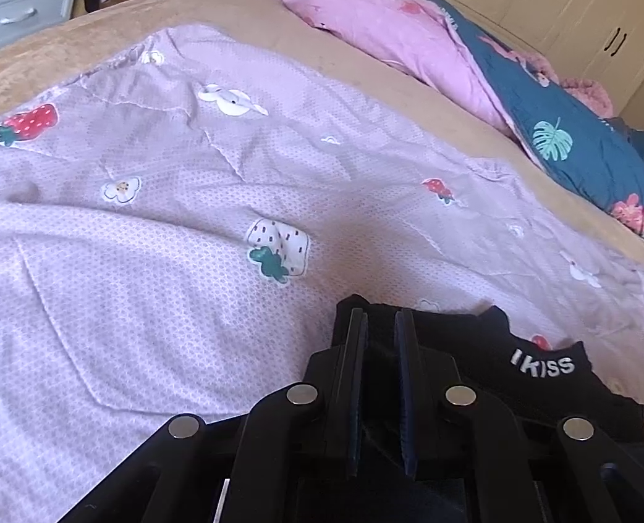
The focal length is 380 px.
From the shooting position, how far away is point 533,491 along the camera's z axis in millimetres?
47

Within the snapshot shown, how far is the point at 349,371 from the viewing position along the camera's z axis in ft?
0.287

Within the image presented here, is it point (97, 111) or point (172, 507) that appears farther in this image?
point (97, 111)

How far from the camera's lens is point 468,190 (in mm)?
534

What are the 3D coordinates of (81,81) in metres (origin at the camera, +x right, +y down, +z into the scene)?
(-0.285, -0.193, 0.336)

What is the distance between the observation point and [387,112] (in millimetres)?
533

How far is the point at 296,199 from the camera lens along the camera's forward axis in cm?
36.0

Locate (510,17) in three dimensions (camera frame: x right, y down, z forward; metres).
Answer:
(1.186, -1.593, 1.879)

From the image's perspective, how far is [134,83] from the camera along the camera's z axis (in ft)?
1.279

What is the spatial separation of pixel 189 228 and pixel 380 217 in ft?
0.661

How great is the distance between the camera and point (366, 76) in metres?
0.756

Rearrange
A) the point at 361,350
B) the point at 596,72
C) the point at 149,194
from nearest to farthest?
the point at 361,350
the point at 149,194
the point at 596,72

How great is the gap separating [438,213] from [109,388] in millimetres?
392

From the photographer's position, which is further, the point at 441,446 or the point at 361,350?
the point at 361,350

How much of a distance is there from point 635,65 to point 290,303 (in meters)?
3.052

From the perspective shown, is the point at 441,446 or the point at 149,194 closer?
the point at 441,446

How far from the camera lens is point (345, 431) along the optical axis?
0.232ft

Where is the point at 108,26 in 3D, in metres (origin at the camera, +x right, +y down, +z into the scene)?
(-0.376, -0.371, 0.471)

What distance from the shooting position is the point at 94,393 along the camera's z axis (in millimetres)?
189

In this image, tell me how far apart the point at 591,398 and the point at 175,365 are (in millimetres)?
404

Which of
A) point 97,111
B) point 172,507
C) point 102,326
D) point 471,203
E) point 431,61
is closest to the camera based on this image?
point 172,507

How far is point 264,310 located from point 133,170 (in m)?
0.171

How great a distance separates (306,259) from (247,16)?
2.411 ft
